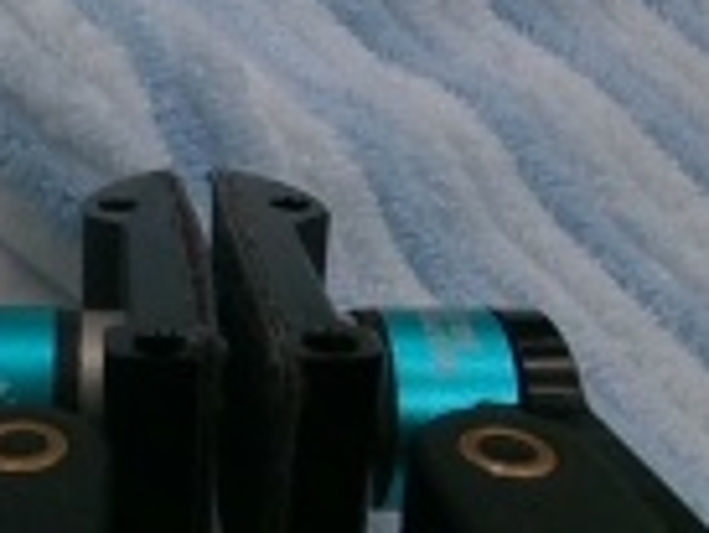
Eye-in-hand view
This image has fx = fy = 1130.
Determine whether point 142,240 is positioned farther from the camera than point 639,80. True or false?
false

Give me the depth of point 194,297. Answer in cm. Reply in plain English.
Close to 8.2 centimetres.

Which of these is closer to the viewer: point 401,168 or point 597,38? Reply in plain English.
Point 401,168 is nearer the lens.

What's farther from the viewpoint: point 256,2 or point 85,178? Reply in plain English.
Point 256,2 is deeper.

